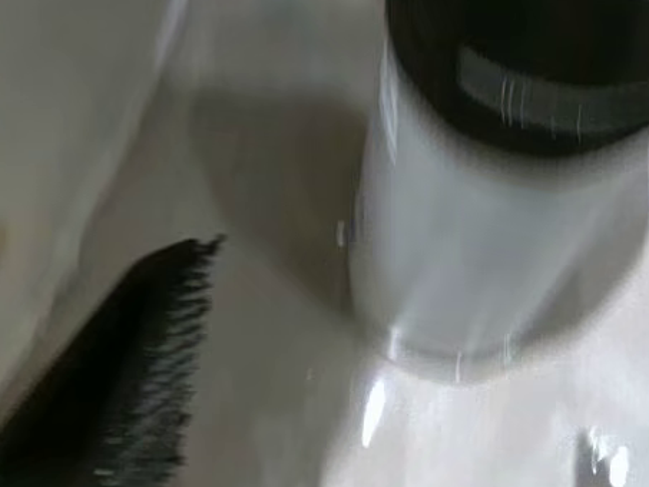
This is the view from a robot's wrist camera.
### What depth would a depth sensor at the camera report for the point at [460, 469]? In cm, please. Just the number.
27.9

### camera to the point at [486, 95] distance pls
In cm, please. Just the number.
14.6

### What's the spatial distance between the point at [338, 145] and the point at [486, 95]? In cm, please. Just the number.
17.8

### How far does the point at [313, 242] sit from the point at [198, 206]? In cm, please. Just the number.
4.0

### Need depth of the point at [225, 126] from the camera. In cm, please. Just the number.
32.5

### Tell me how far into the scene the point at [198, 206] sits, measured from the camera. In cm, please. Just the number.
31.2

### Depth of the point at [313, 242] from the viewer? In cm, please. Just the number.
30.8

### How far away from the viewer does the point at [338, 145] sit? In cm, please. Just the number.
32.3

